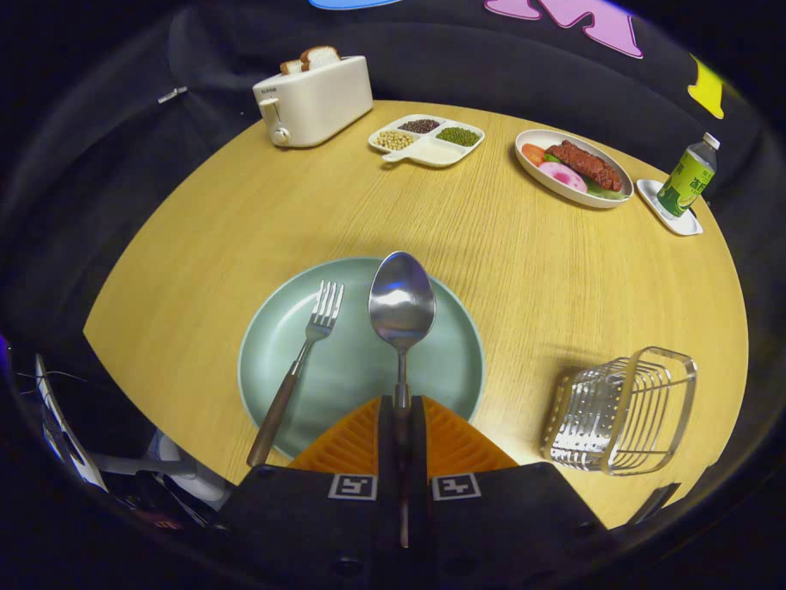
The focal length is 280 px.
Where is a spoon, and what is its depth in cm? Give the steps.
Location: (402, 301)
Opposite edges: (374, 330), (429, 330)
Span in pixels = 429 − 374 = 55 px
Physical span ≈ 3.3 cm
Distance from the camera = focal length × physical span / span in pixels = 280 × 3.3 / 55 = 16.8 cm
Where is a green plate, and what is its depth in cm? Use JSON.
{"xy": [442, 374], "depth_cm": 22.3}
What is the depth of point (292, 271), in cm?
29.4
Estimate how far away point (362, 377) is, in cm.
22.8
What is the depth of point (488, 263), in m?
0.28
